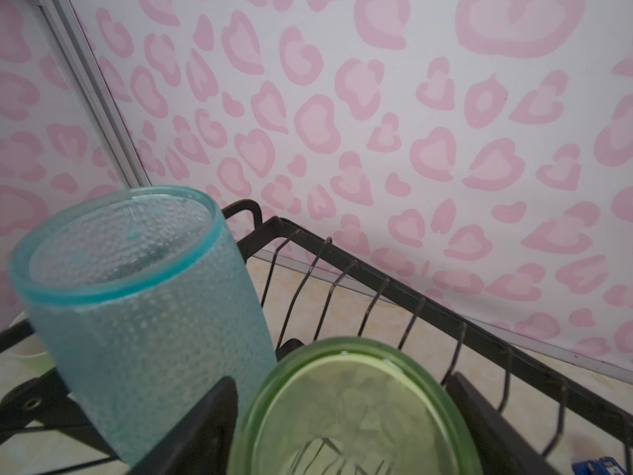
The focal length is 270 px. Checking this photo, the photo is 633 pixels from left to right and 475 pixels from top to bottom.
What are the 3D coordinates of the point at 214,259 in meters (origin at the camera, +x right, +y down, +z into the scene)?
(-0.033, 0.007, 0.092)

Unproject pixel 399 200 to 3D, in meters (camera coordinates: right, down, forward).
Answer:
(0.122, -0.051, 0.377)

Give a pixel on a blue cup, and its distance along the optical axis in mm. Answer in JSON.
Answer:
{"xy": [137, 308], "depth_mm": 77}

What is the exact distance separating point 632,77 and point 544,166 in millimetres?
91

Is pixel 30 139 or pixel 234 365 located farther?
pixel 30 139

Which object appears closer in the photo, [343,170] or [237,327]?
[237,327]

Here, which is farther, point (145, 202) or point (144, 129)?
point (144, 129)

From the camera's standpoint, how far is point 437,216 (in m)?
0.366

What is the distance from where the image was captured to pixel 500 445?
59 mm

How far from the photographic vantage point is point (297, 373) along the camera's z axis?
0.089 m

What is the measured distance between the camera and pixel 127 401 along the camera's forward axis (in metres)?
0.088

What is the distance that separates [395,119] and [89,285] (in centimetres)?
32.7

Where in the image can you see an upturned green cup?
(351, 411)

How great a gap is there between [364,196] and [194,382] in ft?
1.121

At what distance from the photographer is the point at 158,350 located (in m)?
0.085

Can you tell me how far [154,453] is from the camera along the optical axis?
0.066m

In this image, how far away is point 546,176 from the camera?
0.929 ft

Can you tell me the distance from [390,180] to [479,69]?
0.151m

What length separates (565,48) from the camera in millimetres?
225
